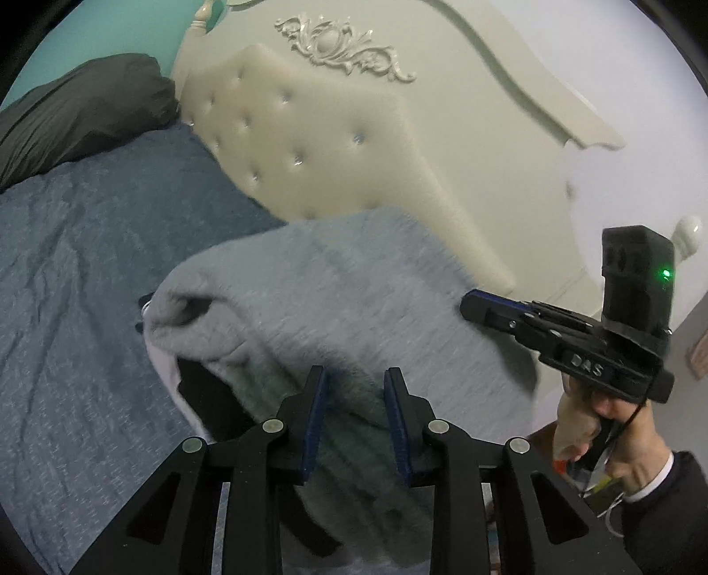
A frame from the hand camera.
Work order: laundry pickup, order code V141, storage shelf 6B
distance camera the point at (521, 103)
(Unit: mm) A rough figure will do. Write numbers in words.
two hundred fifty-seven millimetres

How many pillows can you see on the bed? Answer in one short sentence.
I can see one pillow.

Which is the more faraway one, the point at (462, 440) or the grey fleece garment near (354, 287)?
the grey fleece garment near (354, 287)

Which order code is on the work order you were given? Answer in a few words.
Order code V141

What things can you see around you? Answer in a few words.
Bed, pillow, headboard, grey garment, hand-held gripper, person's hand

Say which is nearer to the lens: the cream tufted headboard near (309, 155) or the point at (265, 350).
the point at (265, 350)

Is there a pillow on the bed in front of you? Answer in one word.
Yes

